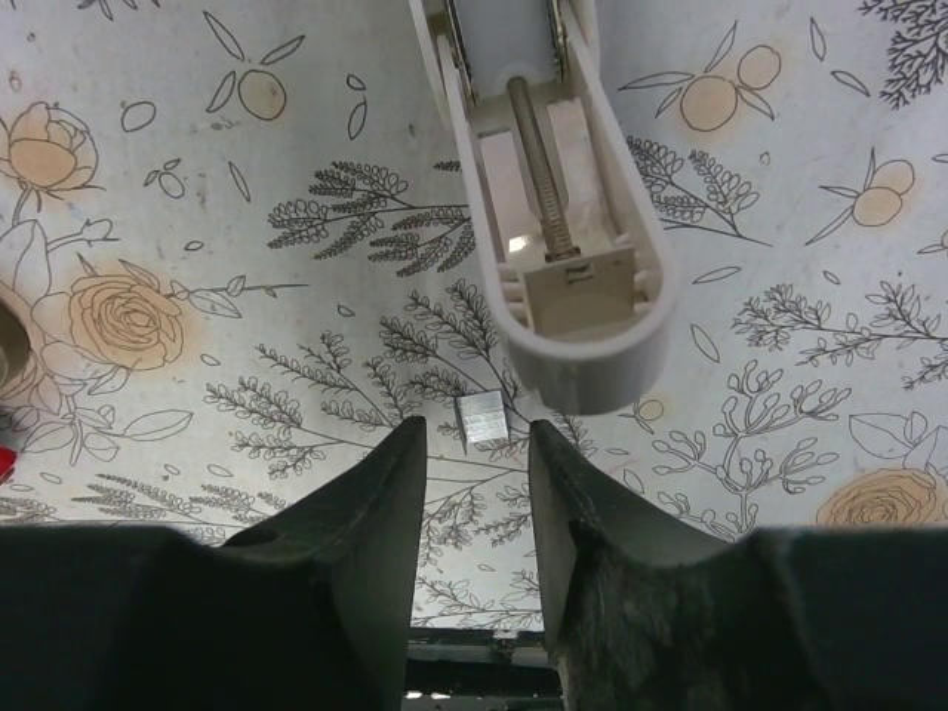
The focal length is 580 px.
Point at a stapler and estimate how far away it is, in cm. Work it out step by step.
Position in the image: (573, 251)
Endpoints: (472, 216), (638, 172)
Apparent size = √((638 − 472)² + (216 − 172)²) = 172 px
Real size ≈ 2.2 cm
Depth = focal length × real size ÷ apparent size = 580 × 2.2 ÷ 172 = 7.4 cm
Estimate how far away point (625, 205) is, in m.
0.073
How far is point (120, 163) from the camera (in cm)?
11.9
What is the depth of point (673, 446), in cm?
16.3
